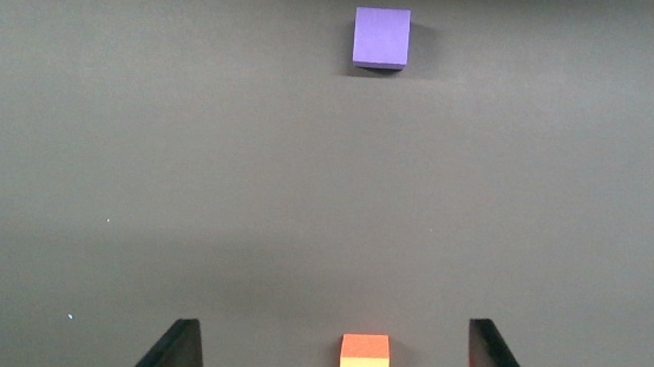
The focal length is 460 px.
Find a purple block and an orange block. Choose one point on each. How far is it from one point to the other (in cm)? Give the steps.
Purple block: pixel (383, 30), depth ≈ 51.0 cm
Orange block: pixel (365, 355), depth ≈ 56.5 cm
Gap in the image plane ≈ 38.7 cm
Depth gap = 56.5 − 51.0 = 5.5 cm
Total distance = √(gap in the image plane² + depth gap²) = √(38.7² + 5.5²) = 39.1 cm
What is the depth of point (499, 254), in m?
0.596
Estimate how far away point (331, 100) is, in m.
0.582
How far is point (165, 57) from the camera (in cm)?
58.4
